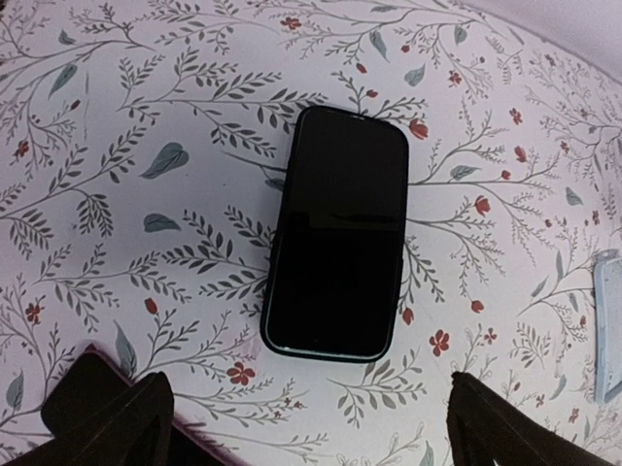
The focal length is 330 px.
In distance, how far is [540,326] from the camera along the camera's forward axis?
217mm

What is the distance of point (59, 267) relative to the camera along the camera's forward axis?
16.3 cm

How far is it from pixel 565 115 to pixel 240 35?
1.101 feet

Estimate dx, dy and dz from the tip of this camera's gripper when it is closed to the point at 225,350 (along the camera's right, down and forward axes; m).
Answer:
(-0.047, 0.017, 0.081)

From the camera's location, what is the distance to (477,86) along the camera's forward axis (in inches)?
9.75

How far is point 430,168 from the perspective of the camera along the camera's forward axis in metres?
0.220

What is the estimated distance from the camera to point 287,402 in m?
0.175

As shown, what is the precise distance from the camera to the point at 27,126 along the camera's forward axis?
17.2cm

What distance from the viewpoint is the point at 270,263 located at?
0.176 metres

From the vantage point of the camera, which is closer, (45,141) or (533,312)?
(45,141)

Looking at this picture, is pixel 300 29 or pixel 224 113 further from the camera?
pixel 300 29

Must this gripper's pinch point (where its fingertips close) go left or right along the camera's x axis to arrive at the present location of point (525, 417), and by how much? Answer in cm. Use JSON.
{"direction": "right", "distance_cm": 5.3}

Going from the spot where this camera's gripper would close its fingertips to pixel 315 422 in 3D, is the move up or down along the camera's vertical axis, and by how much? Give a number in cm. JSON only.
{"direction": "down", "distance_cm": 6.4}

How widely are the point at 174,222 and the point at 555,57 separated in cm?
45.0

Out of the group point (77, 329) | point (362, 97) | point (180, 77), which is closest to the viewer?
point (77, 329)

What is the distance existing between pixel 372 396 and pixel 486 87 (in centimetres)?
26.7

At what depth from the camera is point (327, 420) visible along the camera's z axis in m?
0.176

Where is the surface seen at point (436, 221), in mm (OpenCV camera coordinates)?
(87, -4, 213)

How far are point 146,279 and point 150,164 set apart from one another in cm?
6.9

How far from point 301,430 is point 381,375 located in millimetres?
59

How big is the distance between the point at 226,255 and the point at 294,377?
0.264ft

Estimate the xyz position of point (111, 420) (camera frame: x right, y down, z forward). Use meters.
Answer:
(-0.048, 0.047, 0.061)

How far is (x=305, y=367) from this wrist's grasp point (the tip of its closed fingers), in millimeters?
92

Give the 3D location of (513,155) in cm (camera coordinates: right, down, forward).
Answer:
(17.4, -6.2, 24.1)

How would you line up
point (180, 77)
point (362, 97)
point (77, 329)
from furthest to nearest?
point (362, 97), point (180, 77), point (77, 329)

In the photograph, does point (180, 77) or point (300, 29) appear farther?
point (300, 29)

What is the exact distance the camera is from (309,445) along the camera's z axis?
6.76 inches
